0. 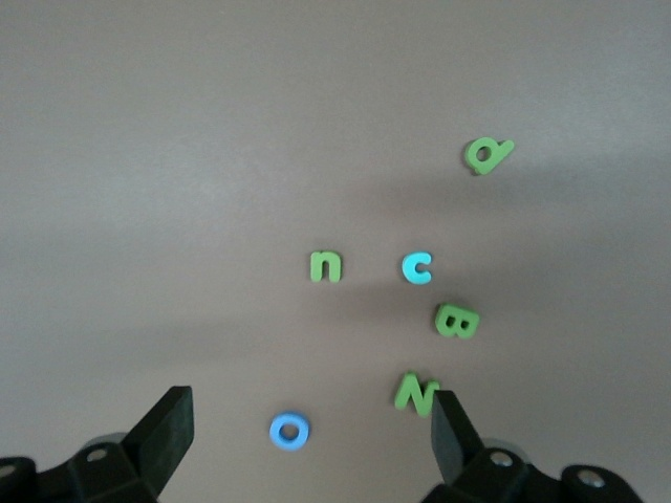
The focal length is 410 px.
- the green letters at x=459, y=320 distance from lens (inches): 13
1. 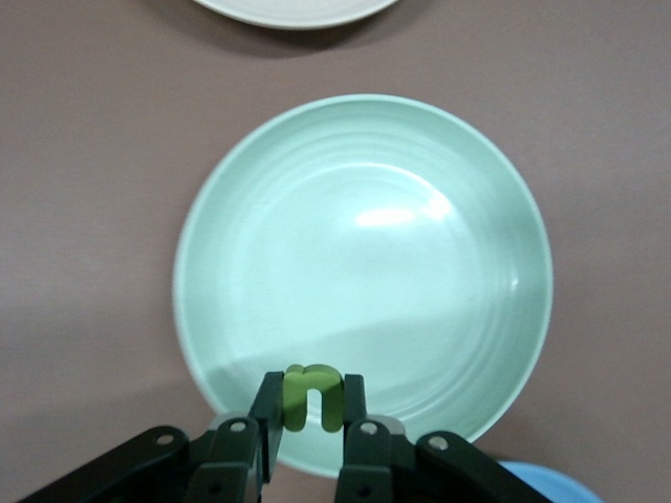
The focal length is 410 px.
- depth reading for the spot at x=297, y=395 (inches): 6
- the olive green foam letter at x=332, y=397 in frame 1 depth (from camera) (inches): 6
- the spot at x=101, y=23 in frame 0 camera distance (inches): 12
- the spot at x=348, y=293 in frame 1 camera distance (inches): 9
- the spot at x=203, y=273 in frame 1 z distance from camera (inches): 8
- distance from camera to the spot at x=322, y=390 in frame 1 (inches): 6
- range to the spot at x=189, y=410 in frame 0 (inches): 6
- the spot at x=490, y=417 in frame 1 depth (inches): 9
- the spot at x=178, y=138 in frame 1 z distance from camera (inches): 9
